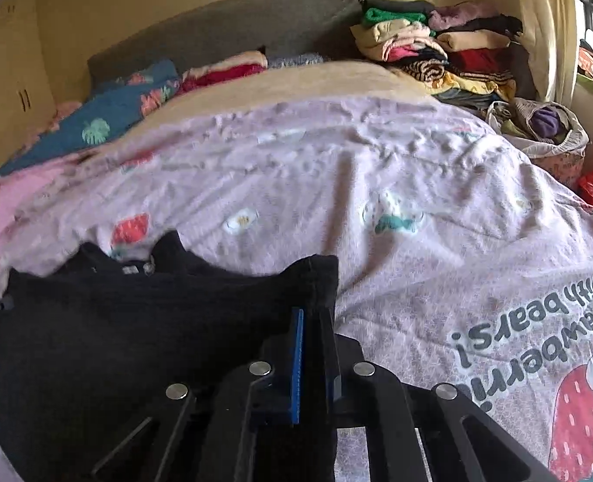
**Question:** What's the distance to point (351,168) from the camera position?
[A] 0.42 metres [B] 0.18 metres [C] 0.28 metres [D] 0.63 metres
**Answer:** [C]

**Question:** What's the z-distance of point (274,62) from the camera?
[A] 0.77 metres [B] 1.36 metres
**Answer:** [B]

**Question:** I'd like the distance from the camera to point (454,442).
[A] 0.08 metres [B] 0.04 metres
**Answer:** [B]

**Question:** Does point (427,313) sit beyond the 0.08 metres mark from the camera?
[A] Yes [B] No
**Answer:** [A]

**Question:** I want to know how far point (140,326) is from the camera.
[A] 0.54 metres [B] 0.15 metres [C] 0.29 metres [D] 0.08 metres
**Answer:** [B]

